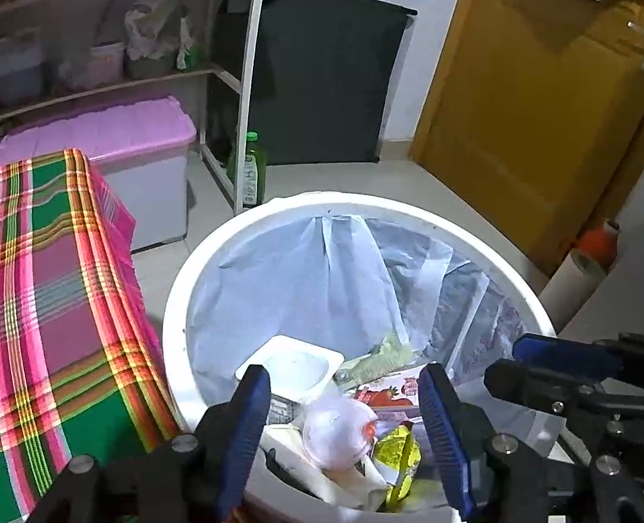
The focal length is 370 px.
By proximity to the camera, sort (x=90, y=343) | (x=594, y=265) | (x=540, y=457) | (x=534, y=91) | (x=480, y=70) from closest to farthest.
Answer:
(x=540, y=457)
(x=90, y=343)
(x=594, y=265)
(x=534, y=91)
(x=480, y=70)

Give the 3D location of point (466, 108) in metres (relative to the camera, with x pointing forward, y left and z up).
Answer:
(1.259, -0.552, 0.602)

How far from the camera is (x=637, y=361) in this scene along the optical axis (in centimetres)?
12.5

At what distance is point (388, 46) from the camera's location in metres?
1.167

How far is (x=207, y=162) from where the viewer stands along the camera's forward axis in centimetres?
125.3

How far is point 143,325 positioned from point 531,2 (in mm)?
1391

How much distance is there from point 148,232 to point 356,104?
34.54 inches

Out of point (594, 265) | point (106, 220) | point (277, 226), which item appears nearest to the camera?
point (277, 226)

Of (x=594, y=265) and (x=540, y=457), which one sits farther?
(x=594, y=265)

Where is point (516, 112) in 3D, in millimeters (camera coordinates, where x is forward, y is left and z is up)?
(1074, -671, 532)

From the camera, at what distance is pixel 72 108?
798 millimetres

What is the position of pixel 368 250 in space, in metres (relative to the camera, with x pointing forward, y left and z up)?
(0.300, -0.038, 0.009)

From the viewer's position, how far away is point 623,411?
86 millimetres

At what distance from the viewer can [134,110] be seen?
82.3cm

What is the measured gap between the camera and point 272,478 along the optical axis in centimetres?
12.6

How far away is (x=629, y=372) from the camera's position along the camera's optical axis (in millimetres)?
129

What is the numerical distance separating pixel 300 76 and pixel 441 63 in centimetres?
60.7

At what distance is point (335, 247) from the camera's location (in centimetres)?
29.5

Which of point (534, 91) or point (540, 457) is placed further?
point (534, 91)

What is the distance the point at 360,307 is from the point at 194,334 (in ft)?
0.565

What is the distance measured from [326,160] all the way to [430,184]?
1.423 feet

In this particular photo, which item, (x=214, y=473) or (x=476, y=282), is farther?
(x=476, y=282)

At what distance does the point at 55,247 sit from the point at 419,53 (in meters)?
1.448
